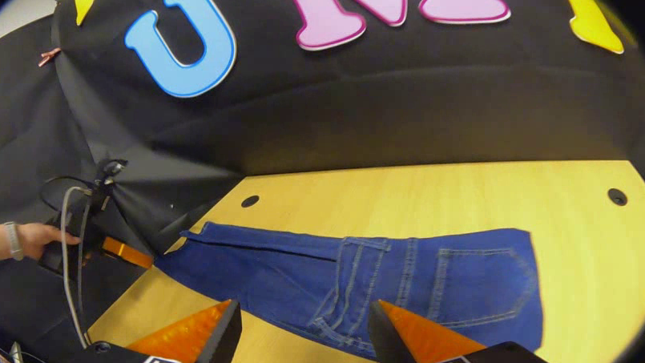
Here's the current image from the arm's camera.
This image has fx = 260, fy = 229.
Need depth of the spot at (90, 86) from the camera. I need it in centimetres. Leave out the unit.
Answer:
55.4
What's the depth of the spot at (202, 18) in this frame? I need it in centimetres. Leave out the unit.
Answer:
38.7
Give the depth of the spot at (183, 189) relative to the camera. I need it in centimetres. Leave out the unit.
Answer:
85.1
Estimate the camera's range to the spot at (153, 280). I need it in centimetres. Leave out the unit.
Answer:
48.4
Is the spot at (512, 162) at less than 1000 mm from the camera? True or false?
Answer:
true
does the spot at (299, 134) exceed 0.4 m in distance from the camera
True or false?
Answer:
true
